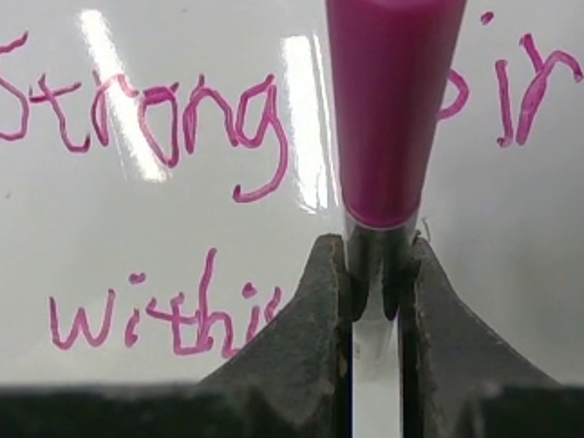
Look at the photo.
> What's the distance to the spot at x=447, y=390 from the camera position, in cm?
Approximately 7.8 centimeters.
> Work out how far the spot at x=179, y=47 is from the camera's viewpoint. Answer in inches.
The camera is 7.8 inches from the spot at x=179, y=47.
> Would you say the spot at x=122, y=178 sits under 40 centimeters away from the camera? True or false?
True.
